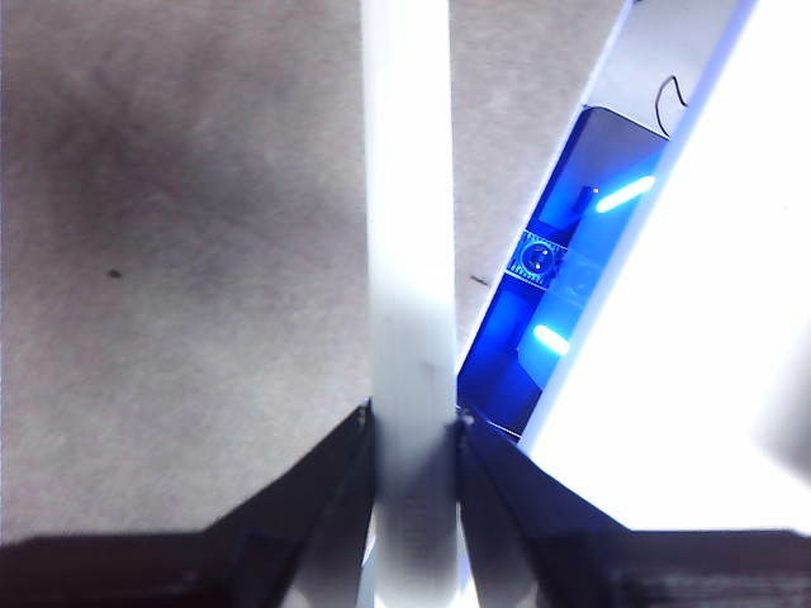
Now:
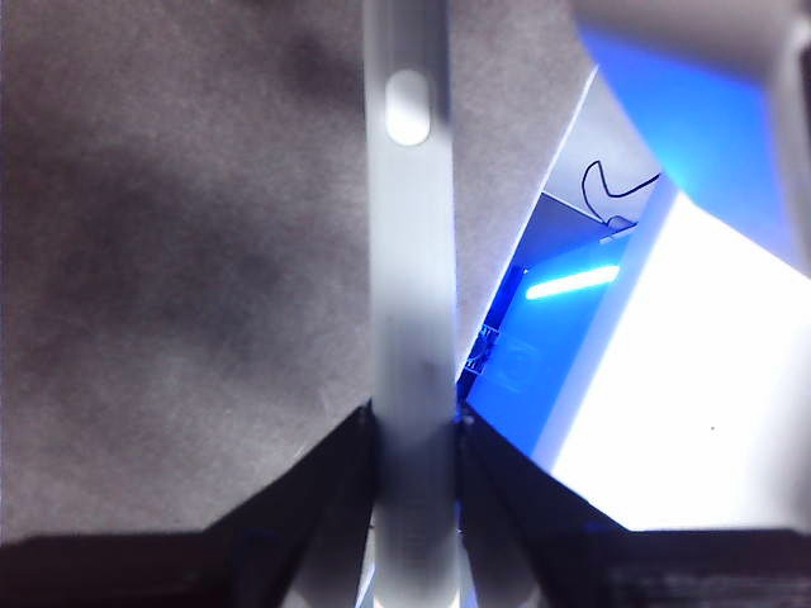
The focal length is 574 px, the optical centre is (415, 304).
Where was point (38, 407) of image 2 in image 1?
[217, 171]
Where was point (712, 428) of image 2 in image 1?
[785, 209]
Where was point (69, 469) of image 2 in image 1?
[241, 222]
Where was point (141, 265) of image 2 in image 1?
[294, 56]
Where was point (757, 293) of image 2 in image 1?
out of view
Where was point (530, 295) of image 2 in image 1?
[601, 209]
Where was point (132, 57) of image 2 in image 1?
out of view
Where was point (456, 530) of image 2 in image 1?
moved
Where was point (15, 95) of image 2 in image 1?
out of view
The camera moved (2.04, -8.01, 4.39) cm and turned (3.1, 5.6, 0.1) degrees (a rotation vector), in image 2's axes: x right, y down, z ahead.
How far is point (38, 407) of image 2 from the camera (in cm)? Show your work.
Match in image 1: (217, 171)
Lens distortion: small
With the camera's turn undone = (217, 171) rotated by (-3.1, -5.6, -0.1) degrees = (154, 199)
Parallax in y = 199 - 407 = -208 px
Pixels from centre = 199 - 304 = -105 px
Depth = (focal length × move down - pixels from centre × move ahead) / parallax = (574 × (-8.01) - (-105) × 4.39) / (-208) = (-4597.74 - (-460.95)) / (-208) = -4136.79 / (-208) = 19.9 cm
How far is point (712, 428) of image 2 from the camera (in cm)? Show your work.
Match in image 1: (785, 209)
Lens distortion: small
With the camera's turn undone = (785, 209) rotated by (-3.1, -5.6, -0.1) degrees = (708, 244)
Parallax in y = 244 - 428 = -184 px
Pixels from centre = 244 - 304 = -60 px
Depth = (focal length × move down - pixels from centre × move ahead) / parallax = (574 × (-8.01) - (-60) × 4.39) / (-184) = (-4597.74 - (-263.4)) / (-184) = -4334.34 / (-184) = 23.6 cm
